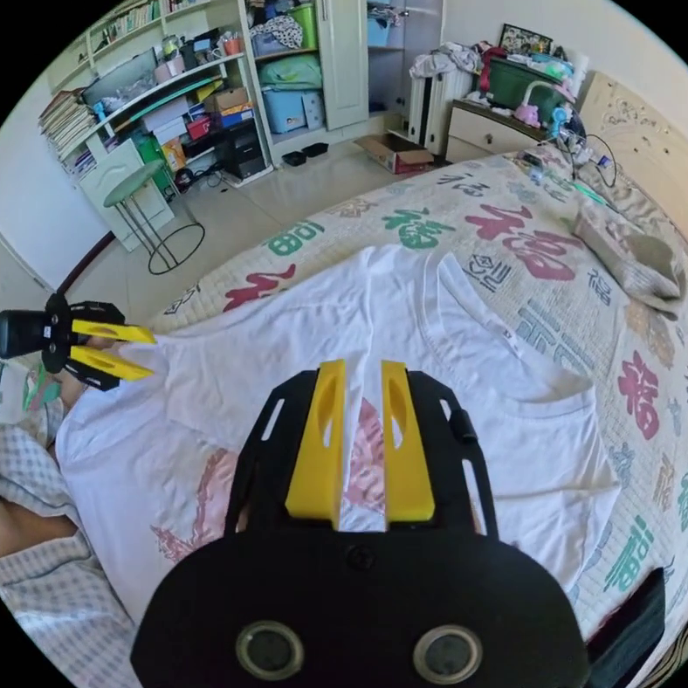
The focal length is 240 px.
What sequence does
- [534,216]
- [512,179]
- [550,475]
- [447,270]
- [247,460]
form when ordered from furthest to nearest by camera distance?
[512,179], [534,216], [447,270], [550,475], [247,460]

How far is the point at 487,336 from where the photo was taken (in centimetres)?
21.9

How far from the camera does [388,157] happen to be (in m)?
1.117

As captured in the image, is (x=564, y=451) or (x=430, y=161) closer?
(x=564, y=451)

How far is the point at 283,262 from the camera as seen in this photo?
0.302 meters

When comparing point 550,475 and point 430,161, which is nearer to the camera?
point 550,475

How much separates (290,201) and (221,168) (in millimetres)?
838

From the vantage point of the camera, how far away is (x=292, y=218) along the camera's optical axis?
1085 mm

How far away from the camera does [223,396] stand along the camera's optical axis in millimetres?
217

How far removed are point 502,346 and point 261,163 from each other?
1.704m

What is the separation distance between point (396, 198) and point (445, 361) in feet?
1.024

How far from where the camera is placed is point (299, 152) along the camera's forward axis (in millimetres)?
1372

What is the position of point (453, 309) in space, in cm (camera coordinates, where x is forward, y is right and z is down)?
(23.7, 11.2, -3.8)

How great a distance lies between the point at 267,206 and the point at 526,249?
1.239 meters

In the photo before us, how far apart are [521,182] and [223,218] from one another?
4.329 feet

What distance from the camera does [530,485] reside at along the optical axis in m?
0.150

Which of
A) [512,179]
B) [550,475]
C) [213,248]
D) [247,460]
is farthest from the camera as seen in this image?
[213,248]

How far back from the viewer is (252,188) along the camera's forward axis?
128.5 cm

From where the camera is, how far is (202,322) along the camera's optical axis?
259 millimetres

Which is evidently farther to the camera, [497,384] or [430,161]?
[430,161]

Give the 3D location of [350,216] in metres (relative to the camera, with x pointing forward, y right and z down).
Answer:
(0.346, 0.007, -0.191)

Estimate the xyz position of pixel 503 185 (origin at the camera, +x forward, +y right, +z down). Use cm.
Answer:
(40.0, 32.8, -35.1)

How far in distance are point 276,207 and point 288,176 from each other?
1.165ft
